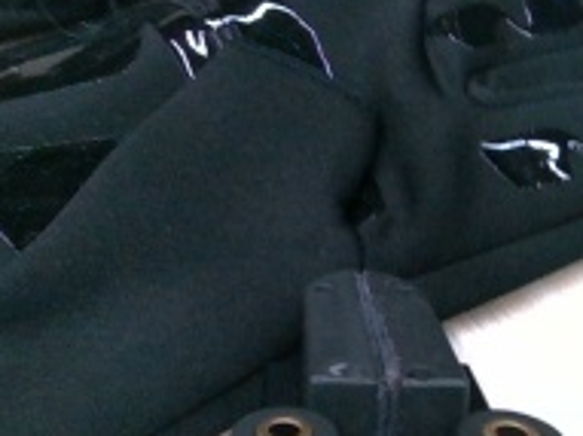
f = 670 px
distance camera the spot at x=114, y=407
9.9 centimeters
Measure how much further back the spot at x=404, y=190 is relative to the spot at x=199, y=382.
2.2 centimeters
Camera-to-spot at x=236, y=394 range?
10.9 centimeters
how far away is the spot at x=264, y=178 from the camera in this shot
12.3 centimeters
